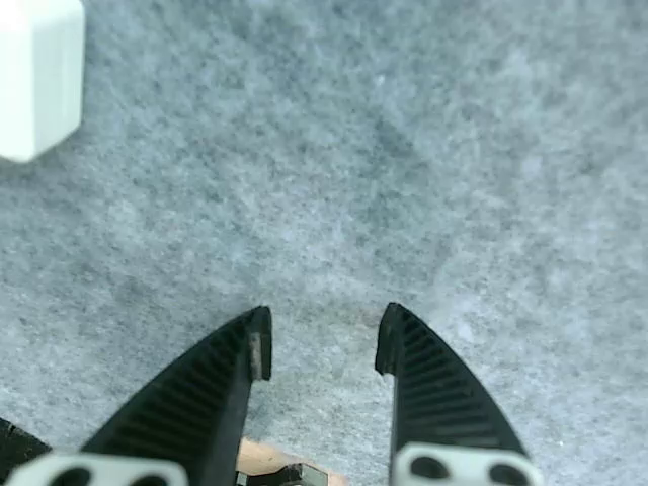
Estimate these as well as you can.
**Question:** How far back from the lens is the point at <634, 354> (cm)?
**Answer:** ~13.2 centimetres

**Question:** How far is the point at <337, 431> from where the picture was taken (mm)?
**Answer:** ~164 millimetres

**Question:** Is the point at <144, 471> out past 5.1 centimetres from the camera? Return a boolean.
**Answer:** True

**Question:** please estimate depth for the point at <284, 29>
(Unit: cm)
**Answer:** ~9.0 centimetres

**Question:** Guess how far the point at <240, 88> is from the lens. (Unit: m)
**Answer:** ~0.098 metres

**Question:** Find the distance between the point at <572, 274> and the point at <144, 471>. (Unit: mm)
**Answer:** ~106 millimetres

